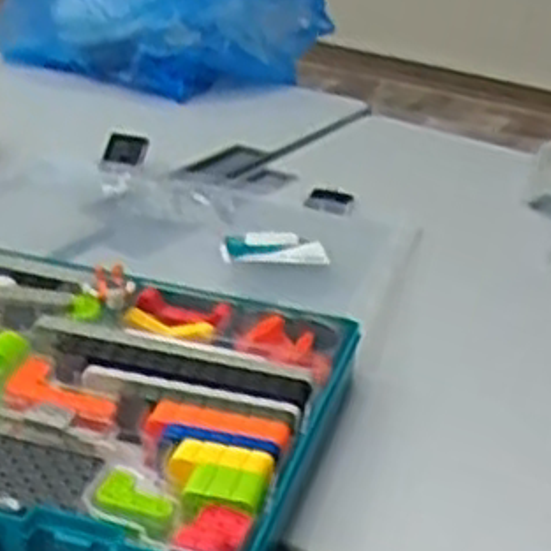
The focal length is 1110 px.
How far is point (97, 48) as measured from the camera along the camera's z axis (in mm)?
1219

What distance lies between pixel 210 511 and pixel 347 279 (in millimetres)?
319

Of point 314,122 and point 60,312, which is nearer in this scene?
point 60,312

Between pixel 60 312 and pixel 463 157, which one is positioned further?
pixel 463 157

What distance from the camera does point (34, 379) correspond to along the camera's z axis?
0.610 m

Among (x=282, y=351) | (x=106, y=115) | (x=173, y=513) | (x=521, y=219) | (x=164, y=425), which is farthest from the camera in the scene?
(x=106, y=115)

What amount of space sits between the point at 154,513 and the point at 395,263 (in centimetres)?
41.6

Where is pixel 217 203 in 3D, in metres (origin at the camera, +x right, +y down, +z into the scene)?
(-0.047, -0.058, 0.907)

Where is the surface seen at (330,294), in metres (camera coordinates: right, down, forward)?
(0.039, 0.014, 0.799)

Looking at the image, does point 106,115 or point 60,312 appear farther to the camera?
point 106,115

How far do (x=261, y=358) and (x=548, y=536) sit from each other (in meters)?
0.496

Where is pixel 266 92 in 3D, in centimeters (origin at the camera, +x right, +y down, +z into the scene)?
(-1.0, -19.9, 122.0)

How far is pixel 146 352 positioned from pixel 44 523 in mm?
164

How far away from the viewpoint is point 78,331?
2.151 ft

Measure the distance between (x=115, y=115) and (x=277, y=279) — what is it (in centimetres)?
40.7

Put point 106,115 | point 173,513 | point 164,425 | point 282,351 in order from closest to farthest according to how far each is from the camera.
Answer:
point 173,513 → point 164,425 → point 282,351 → point 106,115

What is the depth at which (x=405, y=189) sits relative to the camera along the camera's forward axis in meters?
0.988

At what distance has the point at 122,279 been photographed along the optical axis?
2.282 feet

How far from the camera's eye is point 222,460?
0.553 m

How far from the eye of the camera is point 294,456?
22.48 inches

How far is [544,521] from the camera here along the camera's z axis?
1023 millimetres

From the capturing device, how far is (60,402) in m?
0.587

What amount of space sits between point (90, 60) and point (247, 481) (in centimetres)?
80.2
